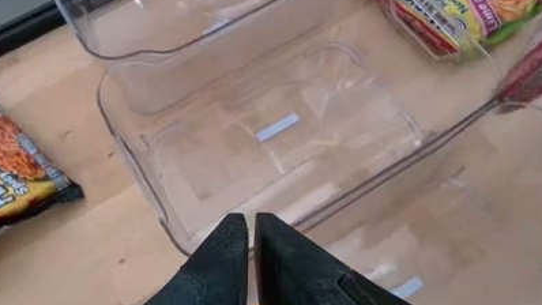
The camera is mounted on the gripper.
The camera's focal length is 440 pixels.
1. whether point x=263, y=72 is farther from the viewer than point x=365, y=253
yes
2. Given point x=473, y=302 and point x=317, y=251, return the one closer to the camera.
point x=317, y=251
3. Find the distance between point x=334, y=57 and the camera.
45.1 centimeters
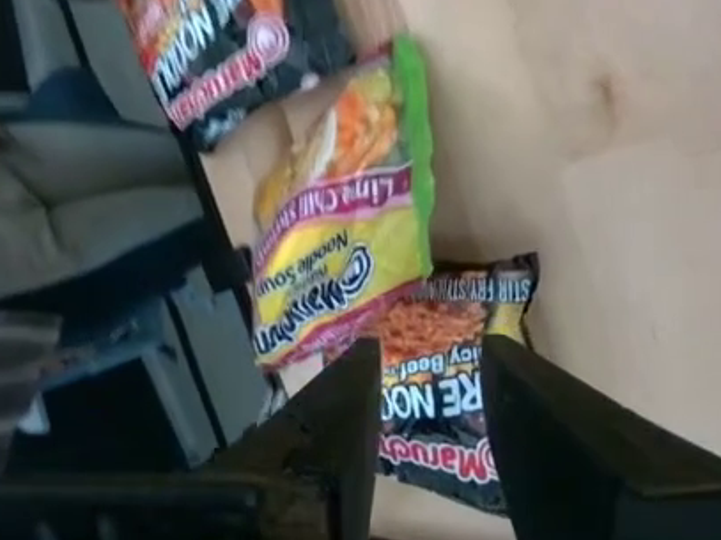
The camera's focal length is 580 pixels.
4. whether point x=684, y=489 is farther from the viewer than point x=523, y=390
no
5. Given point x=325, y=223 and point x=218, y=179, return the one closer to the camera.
point x=325, y=223
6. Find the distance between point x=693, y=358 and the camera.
20.9 centimeters
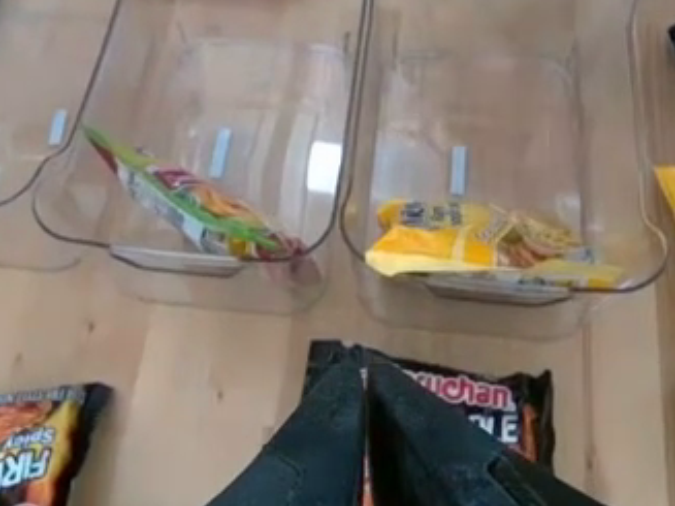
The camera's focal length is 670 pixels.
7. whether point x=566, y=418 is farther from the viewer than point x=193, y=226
yes
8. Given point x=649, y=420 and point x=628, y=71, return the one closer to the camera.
point x=649, y=420
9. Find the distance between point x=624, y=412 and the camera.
41.1 centimeters
